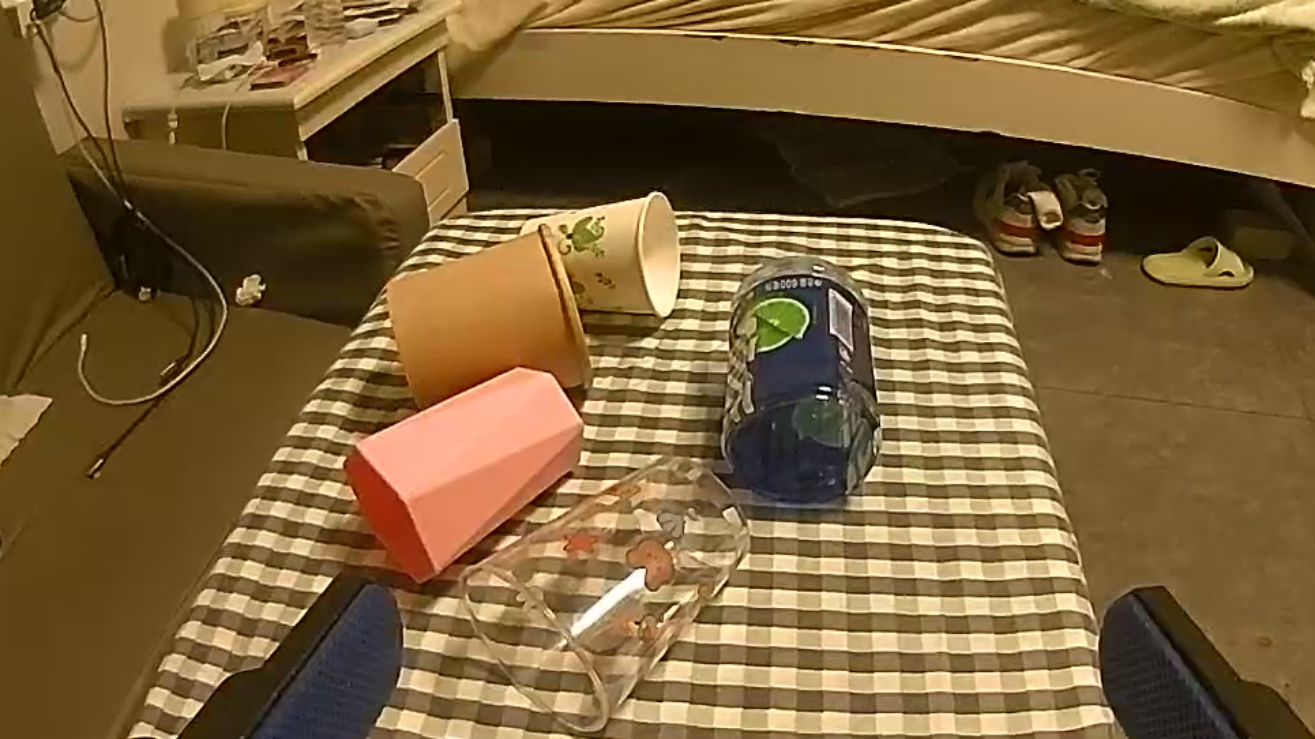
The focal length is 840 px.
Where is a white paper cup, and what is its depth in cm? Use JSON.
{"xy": [615, 248], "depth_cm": 44.6}
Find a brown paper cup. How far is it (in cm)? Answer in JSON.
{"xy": [478, 317], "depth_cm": 37.6}
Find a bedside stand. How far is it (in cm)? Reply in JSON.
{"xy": [357, 77], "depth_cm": 111.2}
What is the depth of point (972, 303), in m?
0.51
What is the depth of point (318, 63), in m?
1.05
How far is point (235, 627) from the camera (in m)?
0.30
